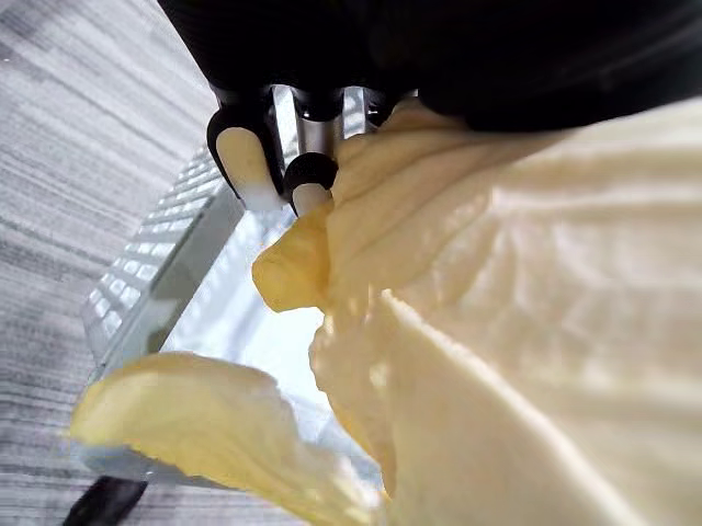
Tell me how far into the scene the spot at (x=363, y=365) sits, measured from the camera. Approximately 7.7 centimeters
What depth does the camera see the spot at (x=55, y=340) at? Approximately 50.7 centimeters
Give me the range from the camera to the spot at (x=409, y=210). Approximately 6.9 centimeters
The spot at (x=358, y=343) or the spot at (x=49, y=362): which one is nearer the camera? The spot at (x=358, y=343)
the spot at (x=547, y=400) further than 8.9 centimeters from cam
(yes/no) No
